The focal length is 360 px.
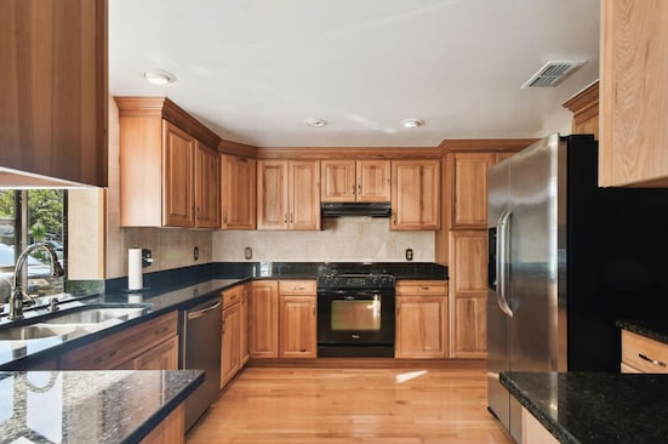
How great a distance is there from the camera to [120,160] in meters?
2.81

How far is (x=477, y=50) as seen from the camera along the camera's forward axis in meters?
1.93

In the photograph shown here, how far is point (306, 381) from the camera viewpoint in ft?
11.2

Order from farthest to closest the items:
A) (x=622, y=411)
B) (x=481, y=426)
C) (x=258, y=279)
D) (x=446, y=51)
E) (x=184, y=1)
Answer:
(x=258, y=279)
(x=481, y=426)
(x=446, y=51)
(x=184, y=1)
(x=622, y=411)

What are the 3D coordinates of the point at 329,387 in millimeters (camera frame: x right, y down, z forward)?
(-39, 1497, 3259)

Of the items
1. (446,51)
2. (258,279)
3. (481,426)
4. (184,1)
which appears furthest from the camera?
(258,279)

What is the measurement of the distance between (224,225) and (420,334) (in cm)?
232

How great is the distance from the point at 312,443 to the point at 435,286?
6.58ft

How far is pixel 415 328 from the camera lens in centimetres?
375

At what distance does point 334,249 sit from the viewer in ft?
14.5

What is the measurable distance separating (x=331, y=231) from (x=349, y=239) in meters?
0.24

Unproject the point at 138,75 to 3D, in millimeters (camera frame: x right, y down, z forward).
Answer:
(-1207, -905, 2361)

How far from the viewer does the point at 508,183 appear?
2405mm

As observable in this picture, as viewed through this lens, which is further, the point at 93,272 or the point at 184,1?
the point at 93,272

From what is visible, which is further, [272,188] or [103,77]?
[272,188]

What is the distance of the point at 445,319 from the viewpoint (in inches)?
147

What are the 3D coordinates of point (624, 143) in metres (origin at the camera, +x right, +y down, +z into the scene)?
(0.52, -0.14, 0.63)

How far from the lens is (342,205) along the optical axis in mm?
4045

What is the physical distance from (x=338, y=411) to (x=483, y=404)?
1179mm

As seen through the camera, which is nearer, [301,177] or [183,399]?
[183,399]

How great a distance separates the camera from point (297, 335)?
12.5ft

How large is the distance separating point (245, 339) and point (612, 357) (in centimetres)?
303

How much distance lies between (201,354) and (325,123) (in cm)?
211
